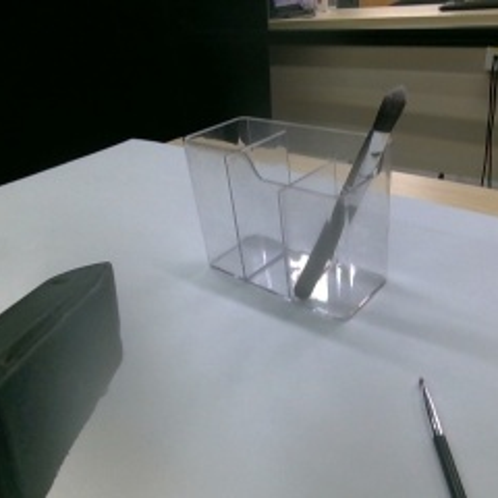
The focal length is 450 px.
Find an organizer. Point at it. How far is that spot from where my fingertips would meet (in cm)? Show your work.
Where the fingertips would meet: at (329, 274), depth: about 11.2 cm
Organizer: at (283, 206), depth: about 26.3 cm
Forward = object depth - fingertip depth = 26.3 - 11.2 = 15.1 cm
Right of the fingertips: about -1.5 cm
Down from the fingertips: about -3.1 cm
Total distance = sqrt(forward^2 + right^2 + down^2) = sqrt(15.1^2 + (-1.5)^2 + (-3.1)^2) = 15.5 cm
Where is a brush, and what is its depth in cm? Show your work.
Position in the image: (366, 164)
Edges: (303, 297), (403, 87)
Apparent span = sqrt((403 - 303)^2 + (297 - 87)^2) = 233 px
True span: about 13.7 cm
Depth = focal length * true span / apparent span = 450 * 13.7 / 233 = 26.5 cm
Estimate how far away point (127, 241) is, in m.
0.395
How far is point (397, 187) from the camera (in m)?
0.500
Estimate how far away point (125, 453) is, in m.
0.213
